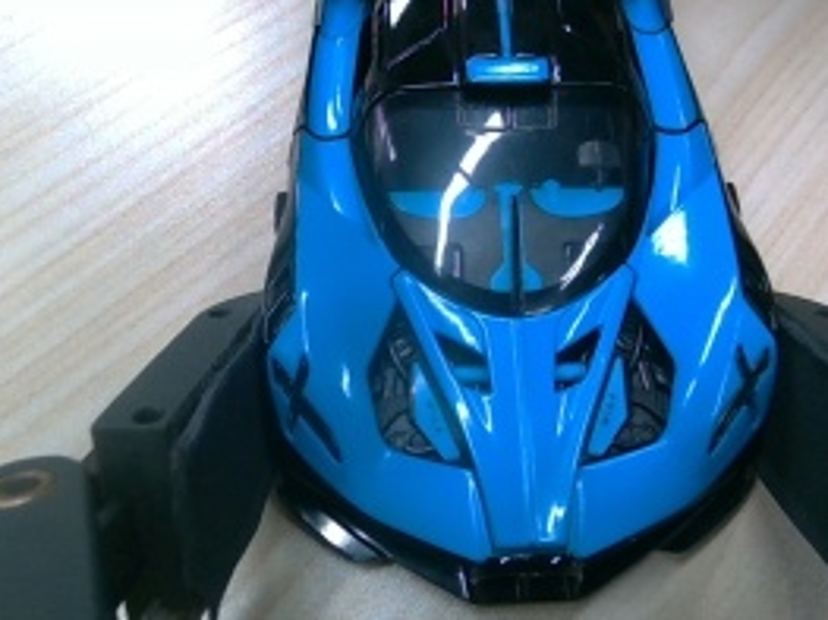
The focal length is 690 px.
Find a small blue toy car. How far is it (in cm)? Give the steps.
Position in the image: (517, 341)
Endpoints: (275, 258), (757, 258)
Apparent size = 757 - 275 = 482 px
Physical size ~ 6.0 cm
Depth = focal length * physical size / apparent size = 690 * 6.0 / 482 = 8.6 cm
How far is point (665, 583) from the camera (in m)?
0.095
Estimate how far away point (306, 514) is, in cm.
9.0
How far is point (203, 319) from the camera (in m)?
0.084
